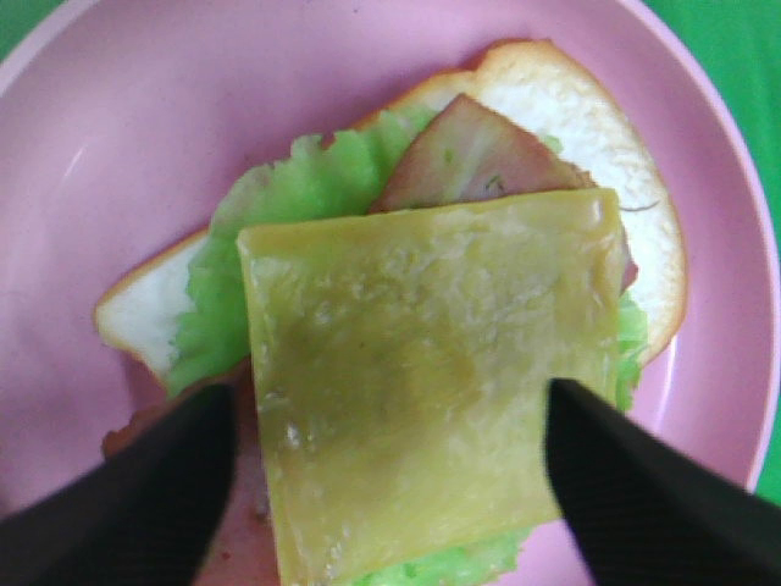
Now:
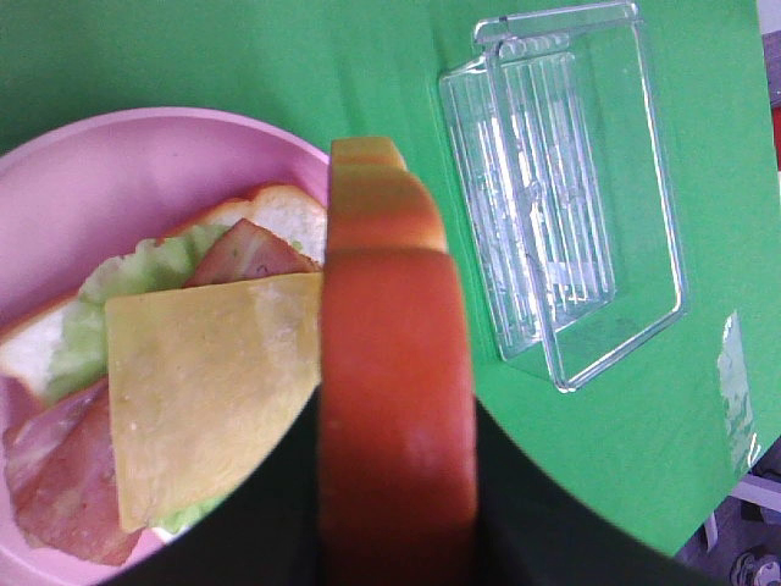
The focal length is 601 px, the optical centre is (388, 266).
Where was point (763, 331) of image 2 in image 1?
out of view
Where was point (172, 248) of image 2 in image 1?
[349, 149]
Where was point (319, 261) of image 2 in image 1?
[591, 172]
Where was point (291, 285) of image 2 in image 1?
[544, 211]
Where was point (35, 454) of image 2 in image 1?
hidden
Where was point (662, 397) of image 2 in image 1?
out of view
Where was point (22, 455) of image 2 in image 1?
hidden
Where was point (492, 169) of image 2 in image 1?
out of view
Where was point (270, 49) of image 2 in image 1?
out of view
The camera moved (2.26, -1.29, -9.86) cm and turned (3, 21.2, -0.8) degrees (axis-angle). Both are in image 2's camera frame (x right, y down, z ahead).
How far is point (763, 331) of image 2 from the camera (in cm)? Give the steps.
Match in image 1: out of view, so can't triangulate
Depth by eye ≈ 57.1 cm
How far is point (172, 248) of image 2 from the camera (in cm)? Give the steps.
Match in image 1: (349, 149)
Lens distortion: small
Without the rotation = (349, 149) rotated by (-3, -21.2, 0.8) degrees = (112, 170)
Shift in y = 170 - 248 = -78 px
Pixels from centre = 170 - 266 = -96 px
Depth = (focal length * move down - pixels from centre * move ahead) / shift = (601 * (-1.29) - (-96) * (-9.86)) / (-78) = (-775.29 - 946.56) / (-78) = -1721.85 / (-78) = 22.1 cm
